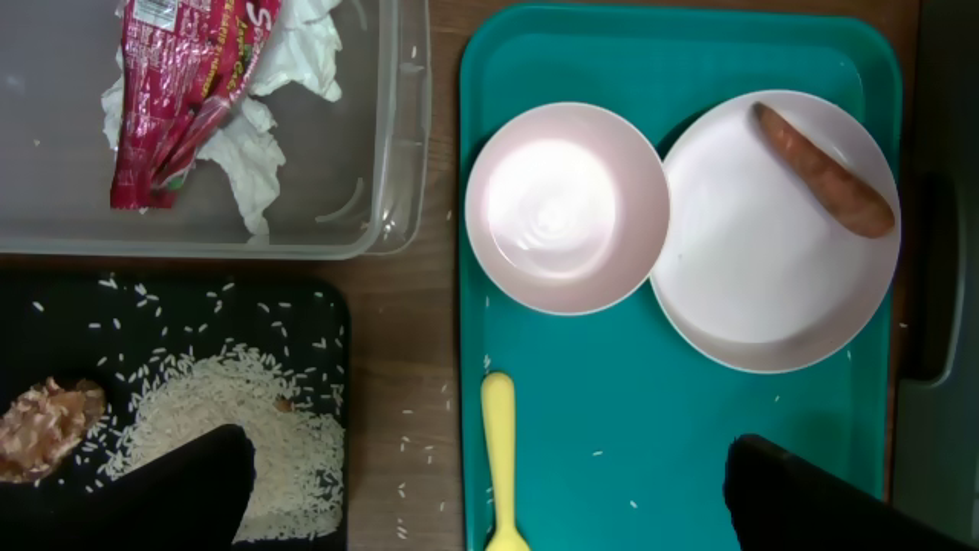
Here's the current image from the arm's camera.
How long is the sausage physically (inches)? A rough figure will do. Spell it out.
four inches
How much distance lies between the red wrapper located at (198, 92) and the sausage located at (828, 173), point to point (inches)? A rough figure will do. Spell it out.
fifteen inches
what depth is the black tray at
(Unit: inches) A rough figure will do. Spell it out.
twelve inches
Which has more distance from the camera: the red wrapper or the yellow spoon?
the yellow spoon
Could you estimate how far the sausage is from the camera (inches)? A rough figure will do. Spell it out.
thirteen inches
